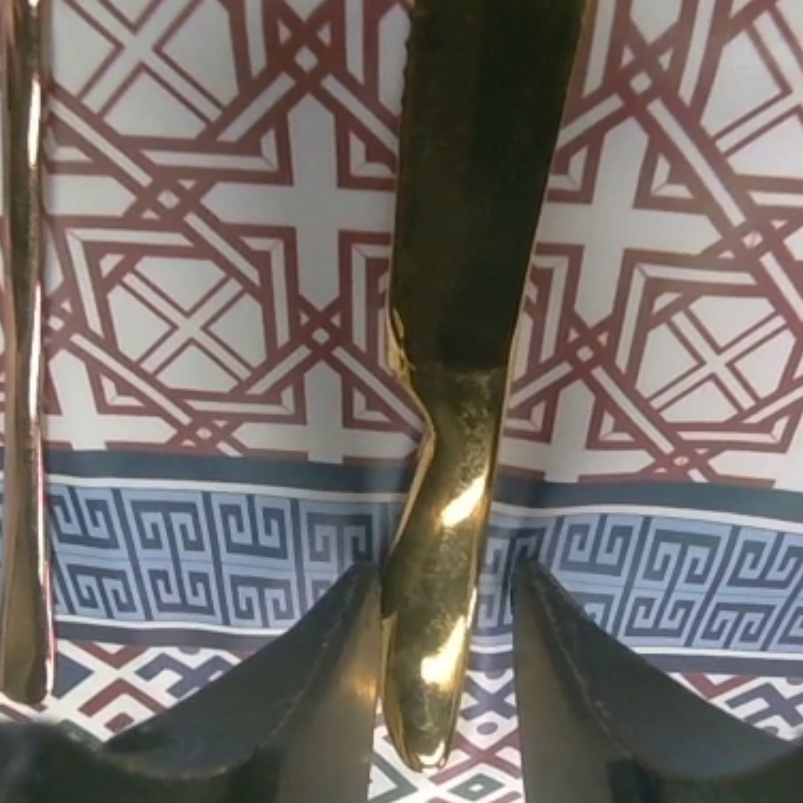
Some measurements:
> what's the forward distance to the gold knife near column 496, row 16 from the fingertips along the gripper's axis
1.5 centimetres
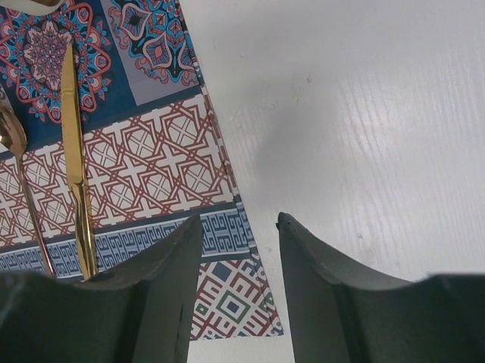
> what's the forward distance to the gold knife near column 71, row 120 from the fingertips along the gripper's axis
11.3 centimetres
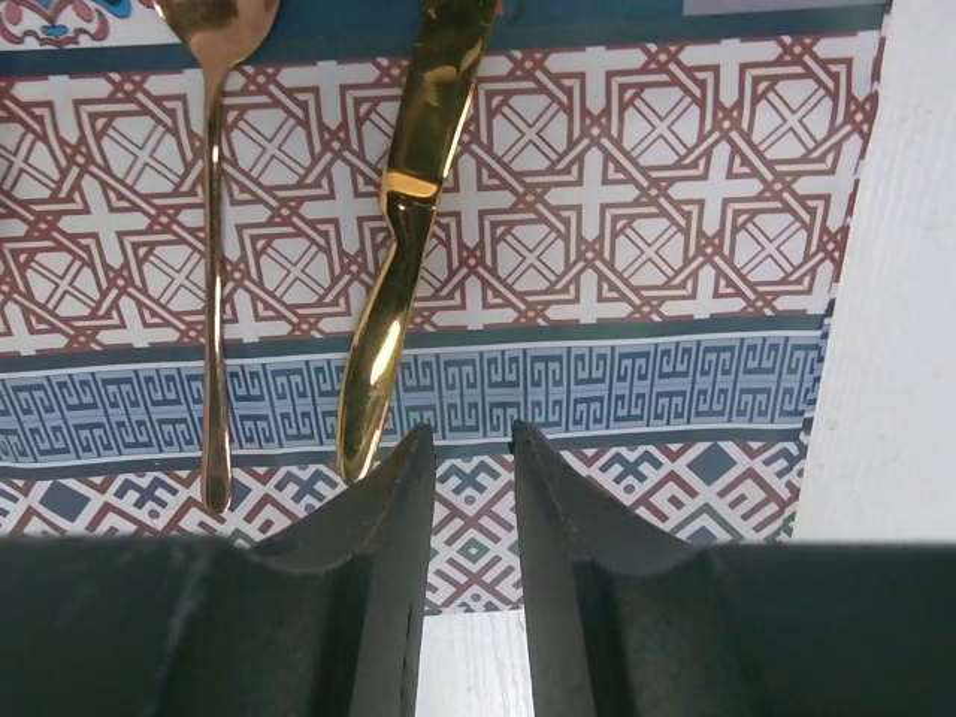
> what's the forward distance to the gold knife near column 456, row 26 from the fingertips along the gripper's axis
9.2 centimetres
